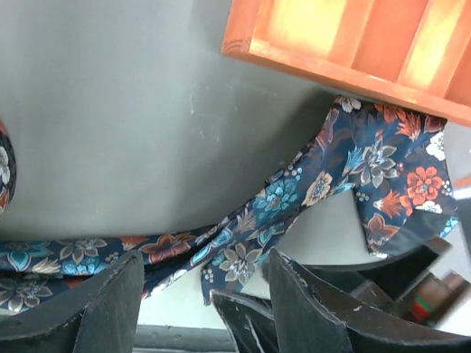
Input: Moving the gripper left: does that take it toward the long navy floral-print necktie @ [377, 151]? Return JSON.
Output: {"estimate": false}
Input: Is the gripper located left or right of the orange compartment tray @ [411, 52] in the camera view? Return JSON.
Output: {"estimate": "left"}
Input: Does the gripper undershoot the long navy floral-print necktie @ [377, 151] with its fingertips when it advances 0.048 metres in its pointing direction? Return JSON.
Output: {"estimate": true}
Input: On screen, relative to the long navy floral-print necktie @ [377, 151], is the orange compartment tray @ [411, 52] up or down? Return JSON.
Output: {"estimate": "up"}
